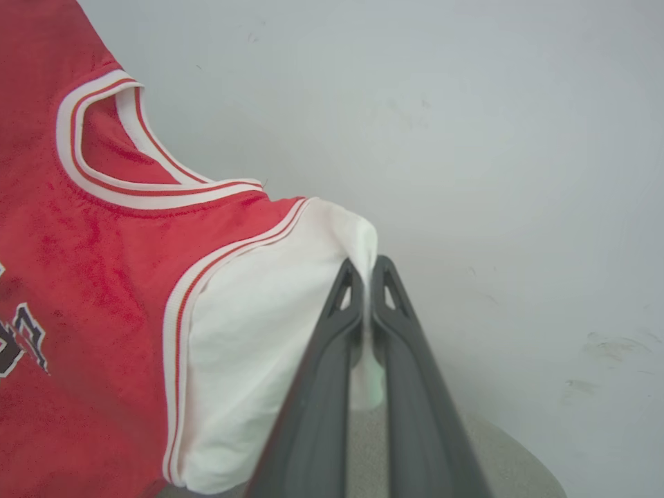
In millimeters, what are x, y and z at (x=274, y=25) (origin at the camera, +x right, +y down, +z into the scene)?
(-87, -339, 512)

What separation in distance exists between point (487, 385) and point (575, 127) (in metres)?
0.483

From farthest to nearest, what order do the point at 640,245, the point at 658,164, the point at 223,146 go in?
the point at 223,146
the point at 640,245
the point at 658,164

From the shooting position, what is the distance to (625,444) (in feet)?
1.807

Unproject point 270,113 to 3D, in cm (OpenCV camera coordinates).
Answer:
(-10.5, -23.1, 58.3)

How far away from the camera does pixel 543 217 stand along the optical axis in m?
0.453

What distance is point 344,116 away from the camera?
52.3cm

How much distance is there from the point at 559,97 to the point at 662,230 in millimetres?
223

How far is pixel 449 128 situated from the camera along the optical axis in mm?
460

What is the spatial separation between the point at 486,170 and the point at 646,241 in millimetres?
231

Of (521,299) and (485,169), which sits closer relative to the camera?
(485,169)

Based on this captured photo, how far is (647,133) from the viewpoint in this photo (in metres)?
0.356

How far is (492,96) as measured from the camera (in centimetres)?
41.7

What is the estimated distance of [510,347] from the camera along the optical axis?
1.873 feet

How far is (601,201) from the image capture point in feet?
1.344

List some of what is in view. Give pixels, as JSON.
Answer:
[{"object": "shirt", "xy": [61, 242]}]

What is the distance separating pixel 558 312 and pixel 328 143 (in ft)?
1.509
